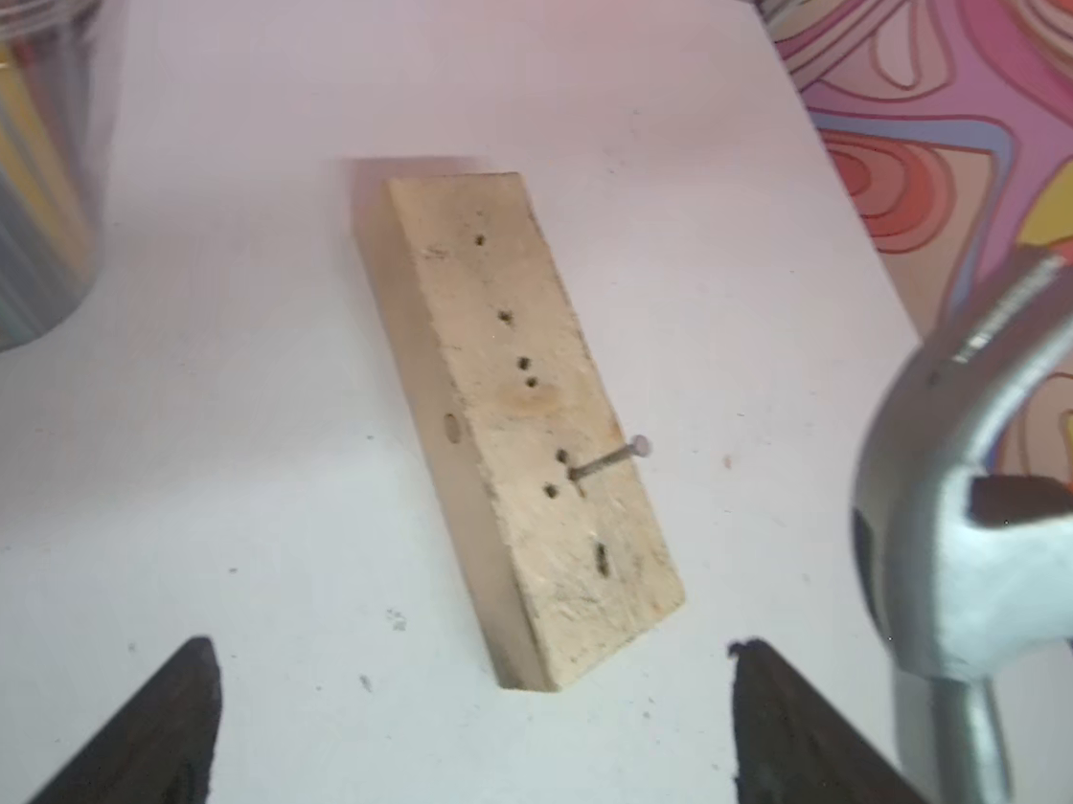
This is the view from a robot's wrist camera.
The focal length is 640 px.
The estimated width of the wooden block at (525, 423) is 8.7 centimeters.
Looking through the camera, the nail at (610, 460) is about 28.3 centimeters away.
